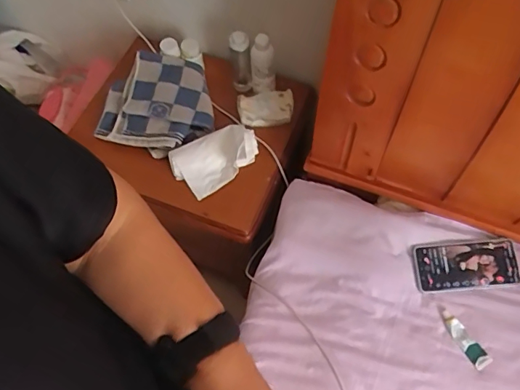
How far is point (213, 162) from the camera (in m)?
0.85
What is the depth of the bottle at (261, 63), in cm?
89.6
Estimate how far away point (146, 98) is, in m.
0.90
